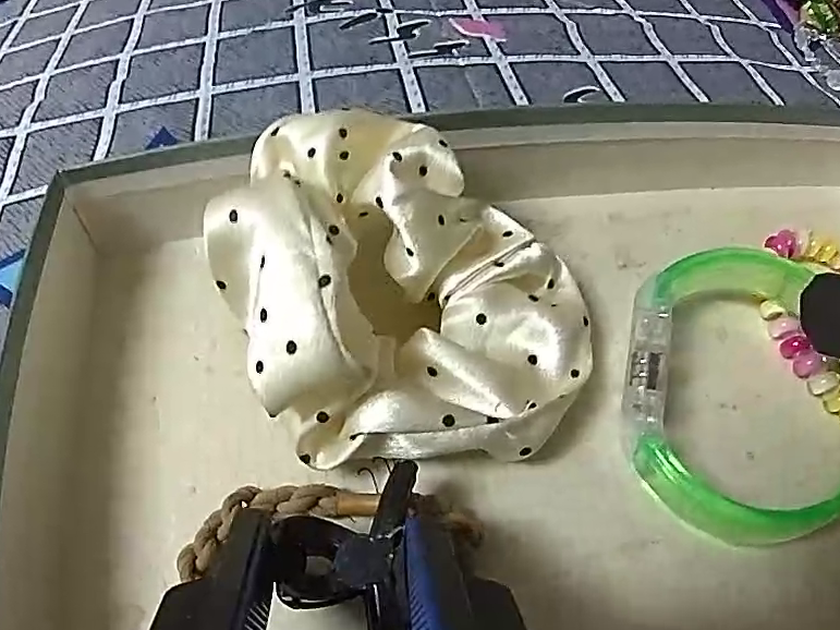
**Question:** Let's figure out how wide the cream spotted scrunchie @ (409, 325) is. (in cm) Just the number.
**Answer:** 8.6

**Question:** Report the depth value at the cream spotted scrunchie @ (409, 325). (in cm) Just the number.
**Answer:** 14.9

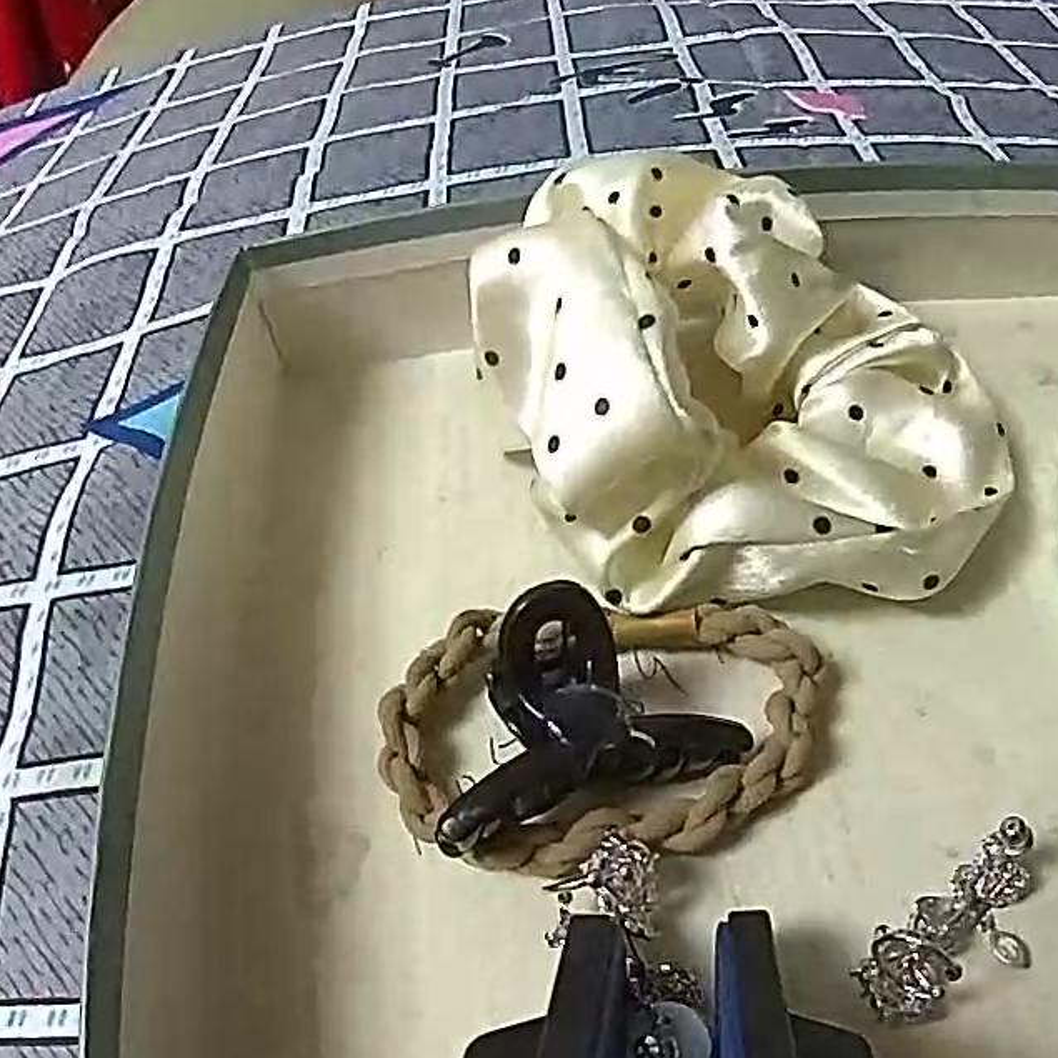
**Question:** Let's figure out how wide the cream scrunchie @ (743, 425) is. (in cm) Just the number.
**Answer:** 8.1

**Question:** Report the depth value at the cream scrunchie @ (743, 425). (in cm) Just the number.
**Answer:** 15.5

